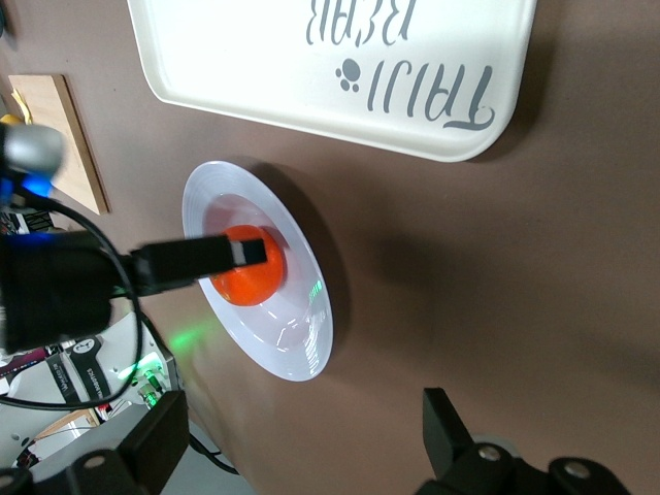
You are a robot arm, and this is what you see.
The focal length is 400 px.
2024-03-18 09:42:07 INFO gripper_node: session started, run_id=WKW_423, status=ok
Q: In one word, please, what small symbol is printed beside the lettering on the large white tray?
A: Pawprint
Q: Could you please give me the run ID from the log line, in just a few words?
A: WKW_423
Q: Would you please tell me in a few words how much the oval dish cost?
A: Sorry, the photo can't tell.
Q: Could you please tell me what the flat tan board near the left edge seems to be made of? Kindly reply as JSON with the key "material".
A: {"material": "wood"}
Q: Determine the distance from the plate near 294,329 to point 584,262. Answer in cm. Tell me briefly.
A: roughly 26 centimetres
